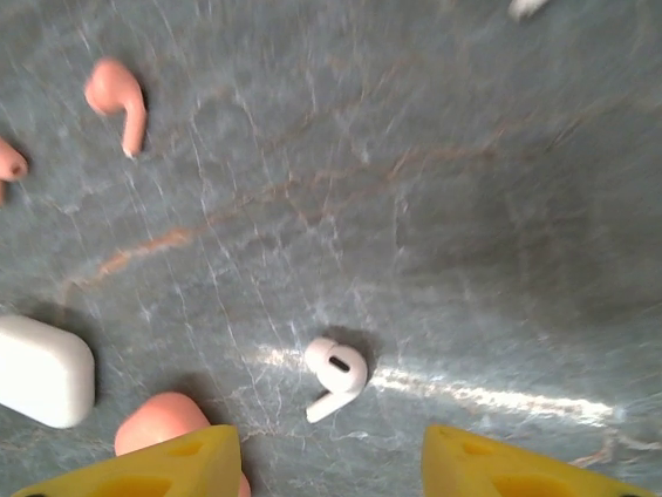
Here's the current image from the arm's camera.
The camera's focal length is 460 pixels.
Query: If someone behind the camera can't find the salmon-pink earbud at (118, 96), should I say check to the left or right of the white earbud at (335, 369)? Answer in JSON.
Result: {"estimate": "left"}
Query: If this image were mirrored left-to-right, would the salmon-pink earbud at (118, 96) then be to the right or left of the white earbud at (335, 369)? Answer in JSON.
Result: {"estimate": "right"}
Query: To hold on to the part of the pink case at (161, 421) with a single half-width crop, which side should I cut away, right or left? Answer in JSON.
Result: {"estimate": "right"}
